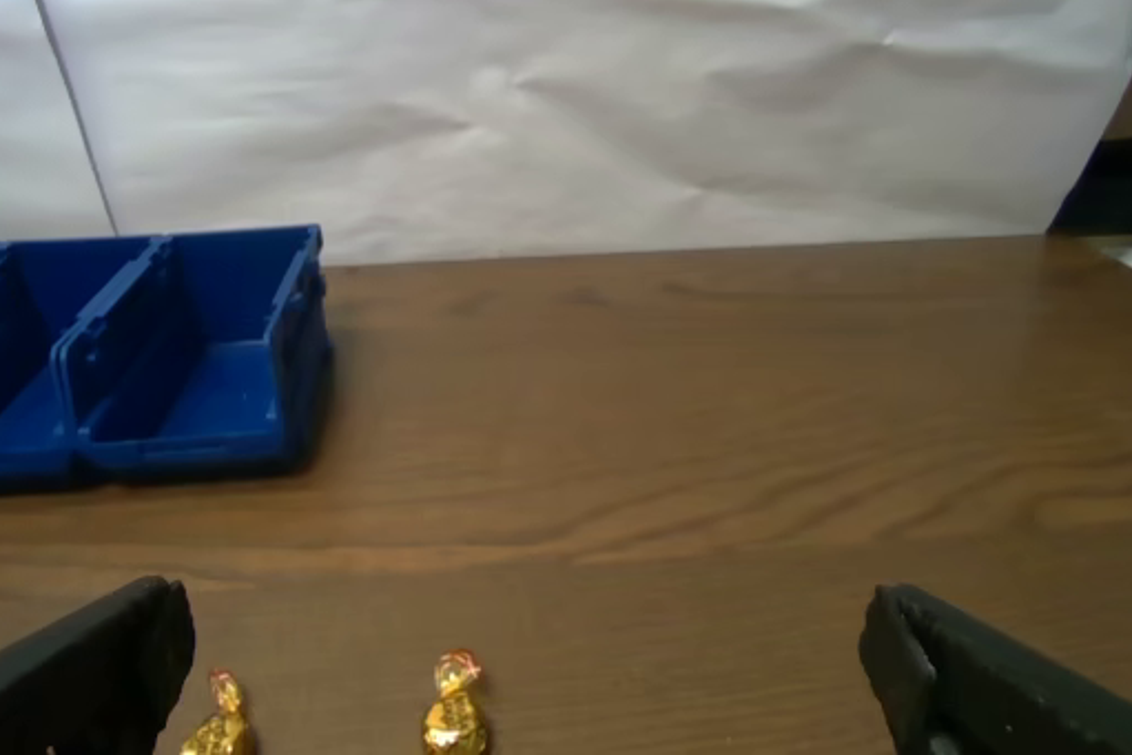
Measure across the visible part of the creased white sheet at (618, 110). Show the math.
Physical span ~ 81.0 cm
Opposite edges: (87, 110), (1115, 110)
Span in the image = 1115 - 87 = 1028 px
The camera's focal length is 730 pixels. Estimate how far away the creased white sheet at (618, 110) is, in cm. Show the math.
Distance = focal length * physical span / span in the image = 730 * 81.0 / 1028 = 57.5 cm
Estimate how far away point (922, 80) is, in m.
0.57
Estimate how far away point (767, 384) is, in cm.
44.5
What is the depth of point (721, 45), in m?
0.54
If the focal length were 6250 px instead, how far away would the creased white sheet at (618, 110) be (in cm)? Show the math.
Distance = focal length * physical span / span in the image = 6250 * 81.0 / 1028 = 492.5 cm
